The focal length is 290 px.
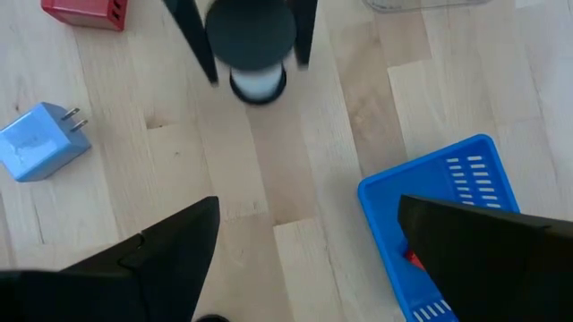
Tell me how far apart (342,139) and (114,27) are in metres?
0.233

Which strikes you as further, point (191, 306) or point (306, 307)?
point (306, 307)

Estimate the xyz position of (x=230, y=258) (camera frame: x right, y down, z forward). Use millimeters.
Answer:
(-51, 92, 271)

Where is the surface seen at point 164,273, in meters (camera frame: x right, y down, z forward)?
(-0.029, 0.027, 0.069)

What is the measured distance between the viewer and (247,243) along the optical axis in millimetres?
272

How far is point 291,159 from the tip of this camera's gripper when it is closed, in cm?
16.7

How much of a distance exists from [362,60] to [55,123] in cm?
27.7

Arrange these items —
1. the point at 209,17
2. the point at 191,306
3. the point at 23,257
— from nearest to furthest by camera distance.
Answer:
the point at 191,306
the point at 209,17
the point at 23,257

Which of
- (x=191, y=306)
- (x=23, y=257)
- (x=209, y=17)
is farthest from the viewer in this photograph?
(x=23, y=257)

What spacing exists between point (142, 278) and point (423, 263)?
82 millimetres

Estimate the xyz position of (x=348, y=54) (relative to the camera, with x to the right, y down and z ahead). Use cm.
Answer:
(6.1, -10.3, 27.9)

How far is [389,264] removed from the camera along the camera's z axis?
0.723 feet

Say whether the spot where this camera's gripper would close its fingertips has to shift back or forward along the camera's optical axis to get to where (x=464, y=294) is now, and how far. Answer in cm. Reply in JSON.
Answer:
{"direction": "back", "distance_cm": 3.3}

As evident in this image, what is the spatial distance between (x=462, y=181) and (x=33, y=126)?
0.376 m

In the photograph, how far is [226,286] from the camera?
27.1 cm

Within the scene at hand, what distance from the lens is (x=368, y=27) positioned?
11.03 inches

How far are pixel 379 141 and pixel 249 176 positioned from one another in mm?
128

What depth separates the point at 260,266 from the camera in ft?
0.893

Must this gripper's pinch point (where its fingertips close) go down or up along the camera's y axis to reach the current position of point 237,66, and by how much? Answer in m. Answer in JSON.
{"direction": "up", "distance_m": 0.065}

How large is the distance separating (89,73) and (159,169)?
111 mm

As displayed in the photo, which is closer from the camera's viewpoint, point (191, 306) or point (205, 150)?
point (191, 306)

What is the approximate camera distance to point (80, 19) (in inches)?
9.94

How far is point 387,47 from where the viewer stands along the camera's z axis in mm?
281

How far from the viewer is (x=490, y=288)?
0.221ft

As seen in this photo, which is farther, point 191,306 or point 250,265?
point 250,265

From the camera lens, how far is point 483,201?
25.0cm

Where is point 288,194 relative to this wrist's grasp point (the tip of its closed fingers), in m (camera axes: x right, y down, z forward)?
(-0.008, 0.013, 0.165)
